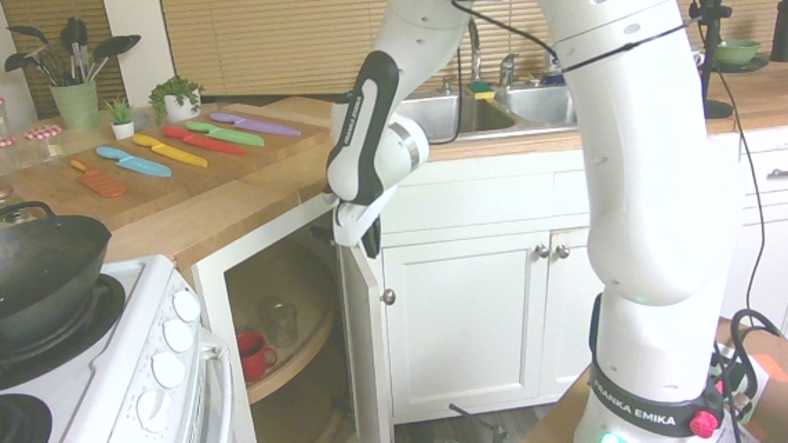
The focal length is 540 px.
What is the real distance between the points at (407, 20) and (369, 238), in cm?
48.5
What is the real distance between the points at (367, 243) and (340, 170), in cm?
28.8
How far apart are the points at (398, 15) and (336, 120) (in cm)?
25.3
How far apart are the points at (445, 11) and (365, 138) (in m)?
0.207
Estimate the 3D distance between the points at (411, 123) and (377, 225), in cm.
26.4
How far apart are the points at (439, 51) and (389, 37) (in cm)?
6.7
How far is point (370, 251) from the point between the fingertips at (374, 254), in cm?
1.9
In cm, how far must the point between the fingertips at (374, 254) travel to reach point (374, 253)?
2.0
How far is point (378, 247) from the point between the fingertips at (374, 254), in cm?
2.1
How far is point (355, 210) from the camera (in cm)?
95.7
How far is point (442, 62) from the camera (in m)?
0.728
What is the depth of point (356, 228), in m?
0.972
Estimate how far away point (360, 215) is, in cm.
97.9
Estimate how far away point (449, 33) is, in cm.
69.2
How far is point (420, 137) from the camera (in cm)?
87.1
